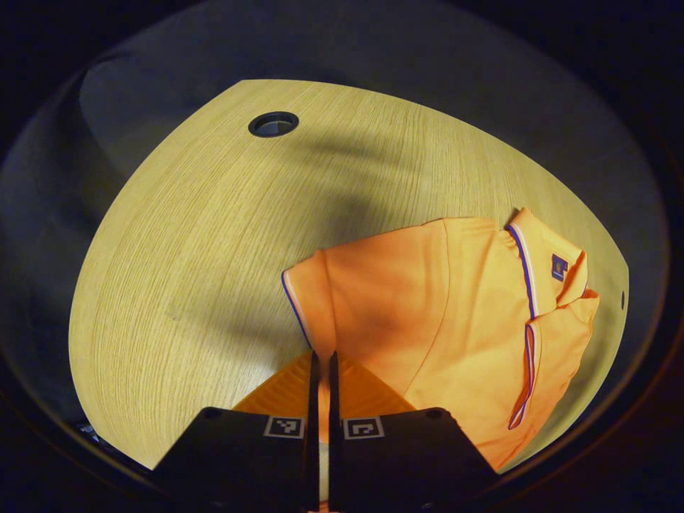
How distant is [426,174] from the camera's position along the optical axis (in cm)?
19.5

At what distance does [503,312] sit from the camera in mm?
163

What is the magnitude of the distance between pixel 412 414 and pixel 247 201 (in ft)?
0.627

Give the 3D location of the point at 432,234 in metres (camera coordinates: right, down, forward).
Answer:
(0.076, -0.021, 0.180)

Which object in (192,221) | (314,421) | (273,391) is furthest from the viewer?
(192,221)

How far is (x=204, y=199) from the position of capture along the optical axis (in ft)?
0.546

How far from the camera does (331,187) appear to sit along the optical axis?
0.594 feet

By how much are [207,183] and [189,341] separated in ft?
0.508

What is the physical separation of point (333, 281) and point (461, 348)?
0.120 metres

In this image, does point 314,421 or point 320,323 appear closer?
point 314,421

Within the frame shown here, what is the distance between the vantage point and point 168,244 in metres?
0.150

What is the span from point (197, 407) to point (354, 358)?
13.7cm

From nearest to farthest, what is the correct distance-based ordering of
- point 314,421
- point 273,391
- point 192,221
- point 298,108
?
1. point 314,421
2. point 273,391
3. point 192,221
4. point 298,108

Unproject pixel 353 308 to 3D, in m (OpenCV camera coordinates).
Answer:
(0.008, 0.041, 0.156)

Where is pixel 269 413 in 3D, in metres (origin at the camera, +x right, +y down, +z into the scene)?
(-0.029, 0.075, 0.071)

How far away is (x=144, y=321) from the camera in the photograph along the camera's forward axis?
0.419ft

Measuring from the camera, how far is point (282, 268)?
156mm

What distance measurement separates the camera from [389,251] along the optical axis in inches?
6.75

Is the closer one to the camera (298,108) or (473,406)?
(473,406)

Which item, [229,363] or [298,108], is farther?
[298,108]

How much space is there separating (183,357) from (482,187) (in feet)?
1.062

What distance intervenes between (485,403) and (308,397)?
0.575 ft
